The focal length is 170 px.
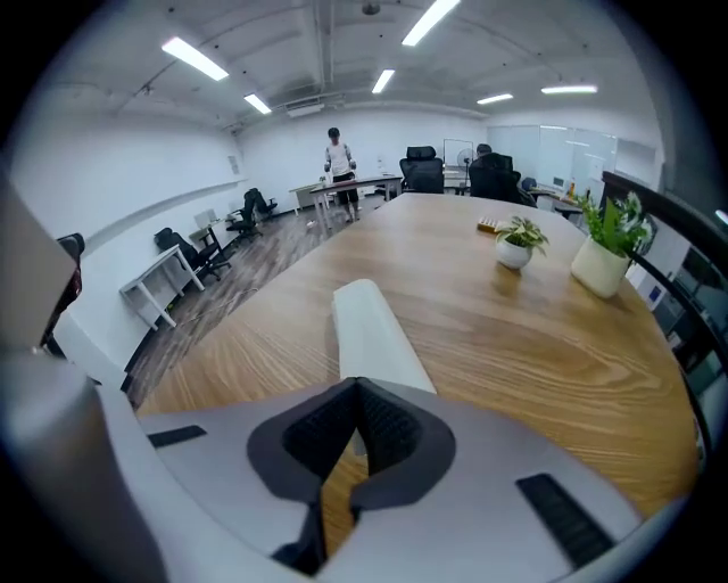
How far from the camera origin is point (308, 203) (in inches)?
190.05

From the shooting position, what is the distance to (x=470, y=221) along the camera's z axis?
40.6 cm

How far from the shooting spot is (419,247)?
0.318 meters

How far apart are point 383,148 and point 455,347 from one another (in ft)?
19.068

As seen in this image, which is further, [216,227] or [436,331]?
[216,227]

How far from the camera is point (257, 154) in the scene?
368.8cm

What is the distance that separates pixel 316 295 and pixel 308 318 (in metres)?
0.045

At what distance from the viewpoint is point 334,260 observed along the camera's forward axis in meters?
0.326

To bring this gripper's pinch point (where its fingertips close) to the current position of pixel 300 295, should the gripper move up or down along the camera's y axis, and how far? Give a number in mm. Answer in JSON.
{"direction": "up", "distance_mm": 50}

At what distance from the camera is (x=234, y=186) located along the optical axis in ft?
11.606

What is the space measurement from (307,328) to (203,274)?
3245 millimetres

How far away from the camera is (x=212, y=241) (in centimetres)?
265.8

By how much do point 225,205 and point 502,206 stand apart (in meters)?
4.991

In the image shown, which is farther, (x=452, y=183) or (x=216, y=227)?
(x=452, y=183)

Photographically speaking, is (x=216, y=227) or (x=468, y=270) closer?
(x=468, y=270)

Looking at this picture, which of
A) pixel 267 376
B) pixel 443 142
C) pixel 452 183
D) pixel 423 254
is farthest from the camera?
pixel 452 183

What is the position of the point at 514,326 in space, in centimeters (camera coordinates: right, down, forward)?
(17.4, 3.7, 15.4)

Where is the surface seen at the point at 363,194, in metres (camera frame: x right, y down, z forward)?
(0.085, -3.094, 4.905)

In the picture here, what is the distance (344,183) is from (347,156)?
0.823 meters

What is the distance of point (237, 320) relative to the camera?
23.1 centimetres

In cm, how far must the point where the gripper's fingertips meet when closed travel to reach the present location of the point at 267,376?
10.8

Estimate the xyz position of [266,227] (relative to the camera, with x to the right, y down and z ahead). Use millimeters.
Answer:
(-2561, -1809, 4172)

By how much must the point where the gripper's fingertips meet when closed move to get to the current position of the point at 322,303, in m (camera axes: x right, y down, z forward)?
(-0.046, -0.039, 0.128)

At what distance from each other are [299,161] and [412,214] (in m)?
5.357

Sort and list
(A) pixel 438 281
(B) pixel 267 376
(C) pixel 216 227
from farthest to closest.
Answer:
(C) pixel 216 227 > (A) pixel 438 281 > (B) pixel 267 376

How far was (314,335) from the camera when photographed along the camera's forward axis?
19.2 cm

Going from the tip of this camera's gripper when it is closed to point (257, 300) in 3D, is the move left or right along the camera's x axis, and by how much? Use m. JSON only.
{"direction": "left", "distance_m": 0.166}
